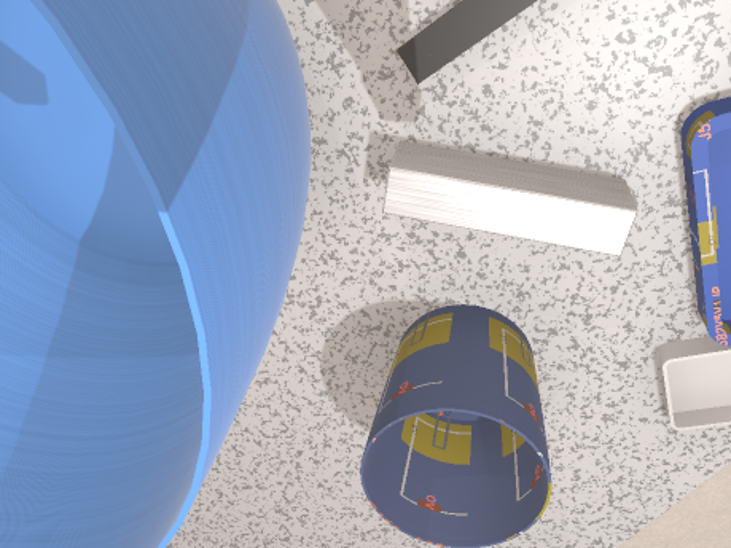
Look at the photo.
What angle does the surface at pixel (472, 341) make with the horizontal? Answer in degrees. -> 87
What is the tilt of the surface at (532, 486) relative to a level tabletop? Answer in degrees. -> 88
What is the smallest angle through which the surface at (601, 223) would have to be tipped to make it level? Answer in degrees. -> 0
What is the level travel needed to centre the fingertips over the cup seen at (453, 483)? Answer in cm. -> 10.9
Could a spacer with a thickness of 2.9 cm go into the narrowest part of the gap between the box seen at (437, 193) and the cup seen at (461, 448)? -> Yep
